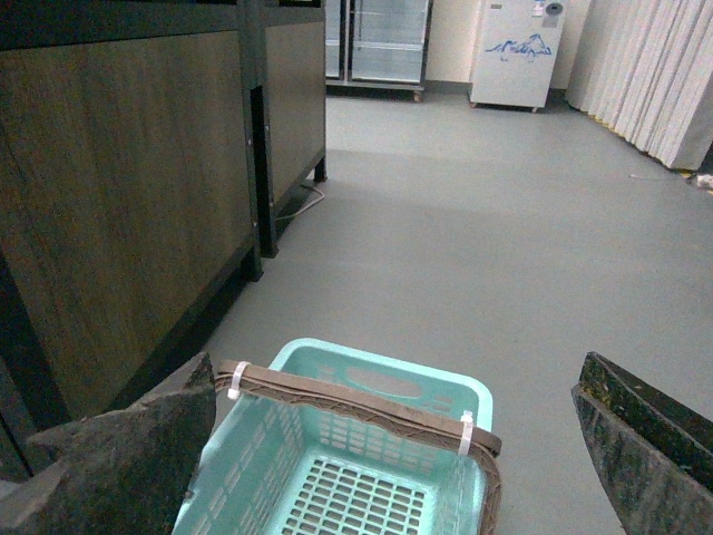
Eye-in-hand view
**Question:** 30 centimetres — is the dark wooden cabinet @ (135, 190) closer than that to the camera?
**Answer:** No

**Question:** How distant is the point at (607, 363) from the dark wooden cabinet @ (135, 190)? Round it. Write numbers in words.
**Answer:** Sixty-one centimetres

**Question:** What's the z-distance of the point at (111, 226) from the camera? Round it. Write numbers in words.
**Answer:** Fifty-three centimetres

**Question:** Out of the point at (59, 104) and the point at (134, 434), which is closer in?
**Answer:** The point at (134, 434)

